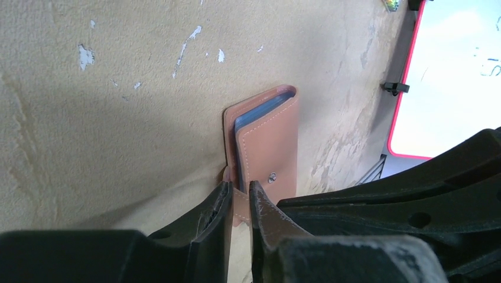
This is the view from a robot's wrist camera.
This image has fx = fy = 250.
Q: Which way is the card holder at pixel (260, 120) from the fingertips, left or right, and how far (mm)? Number only. Positive means left.
A: -12
Q: What is the remaining forward travel for the fingers to reach the card holder (mm)? Number only.
A: 43
